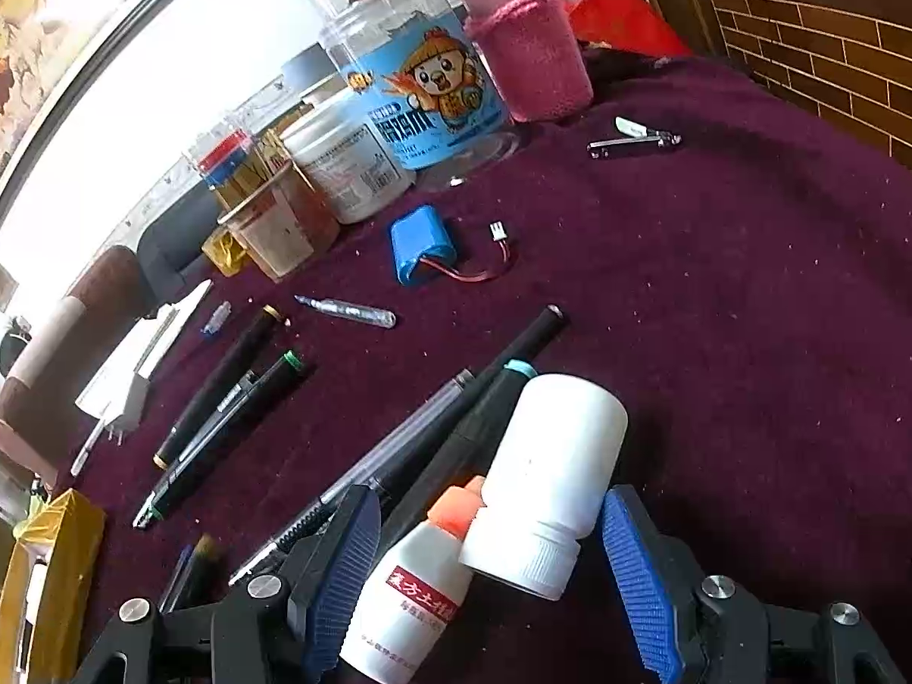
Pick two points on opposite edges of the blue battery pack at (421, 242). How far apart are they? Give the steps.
Physical size ≈ 3.5 cm
Edge pixels: (393, 256), (446, 231)
Size in the image = √((446 − 393)² + (256 − 231)²) = 59 px
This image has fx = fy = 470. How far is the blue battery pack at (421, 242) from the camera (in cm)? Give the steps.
Depth = focal length × physical size / size in the image = 470 × 3.5 / 59 = 27.9 cm
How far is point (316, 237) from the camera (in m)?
0.373
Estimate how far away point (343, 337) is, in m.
0.272
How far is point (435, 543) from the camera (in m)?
0.129
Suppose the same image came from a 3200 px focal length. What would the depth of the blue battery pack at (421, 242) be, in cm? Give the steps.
Depth = focal length × physical size / size in the image = 3200 × 3.5 / 59 = 189.8 cm
